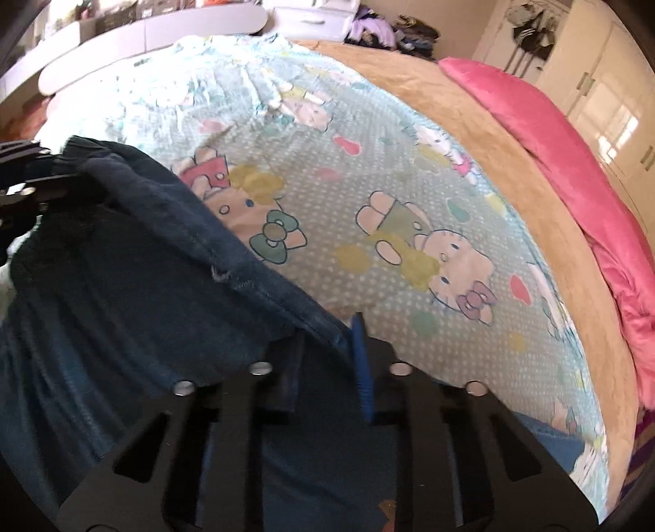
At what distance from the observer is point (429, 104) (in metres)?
0.391

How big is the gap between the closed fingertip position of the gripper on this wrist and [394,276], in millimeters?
62

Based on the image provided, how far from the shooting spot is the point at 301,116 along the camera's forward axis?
24.4 centimetres

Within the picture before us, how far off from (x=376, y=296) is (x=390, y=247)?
0.133 feet

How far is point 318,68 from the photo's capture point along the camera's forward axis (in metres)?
0.357

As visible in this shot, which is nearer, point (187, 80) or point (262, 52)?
point (187, 80)

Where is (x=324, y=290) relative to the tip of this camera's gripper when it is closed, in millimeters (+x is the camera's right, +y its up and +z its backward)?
(-3, 19, -19)

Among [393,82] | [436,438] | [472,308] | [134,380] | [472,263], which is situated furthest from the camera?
[393,82]

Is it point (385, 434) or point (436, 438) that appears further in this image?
point (385, 434)

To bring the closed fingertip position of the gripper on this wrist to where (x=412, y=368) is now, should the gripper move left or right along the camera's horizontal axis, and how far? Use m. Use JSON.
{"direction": "right", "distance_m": 0.027}

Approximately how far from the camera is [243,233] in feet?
0.508

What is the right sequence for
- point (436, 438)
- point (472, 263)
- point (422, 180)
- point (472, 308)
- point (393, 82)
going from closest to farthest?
point (436, 438) → point (472, 308) → point (472, 263) → point (422, 180) → point (393, 82)

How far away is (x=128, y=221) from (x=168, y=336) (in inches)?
2.77

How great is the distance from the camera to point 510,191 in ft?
0.955

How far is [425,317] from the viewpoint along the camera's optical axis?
153mm

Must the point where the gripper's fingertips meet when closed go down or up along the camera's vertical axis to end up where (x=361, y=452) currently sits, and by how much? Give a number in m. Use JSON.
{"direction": "down", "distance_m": 0.055}

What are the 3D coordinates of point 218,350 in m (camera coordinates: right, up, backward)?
(-0.051, -0.042, -0.105)

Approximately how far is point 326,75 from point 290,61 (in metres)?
0.089

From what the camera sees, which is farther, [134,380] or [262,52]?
[262,52]

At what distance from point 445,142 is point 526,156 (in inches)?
15.35

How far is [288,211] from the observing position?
17.2 centimetres

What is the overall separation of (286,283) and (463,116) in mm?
543

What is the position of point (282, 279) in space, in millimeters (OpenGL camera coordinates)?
(-21, -9, -118)

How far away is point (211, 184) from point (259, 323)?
11.6cm

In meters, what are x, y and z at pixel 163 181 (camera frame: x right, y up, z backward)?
(-0.100, 0.048, -0.124)

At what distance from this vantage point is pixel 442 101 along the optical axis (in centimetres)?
43.9

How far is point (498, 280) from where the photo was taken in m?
0.185
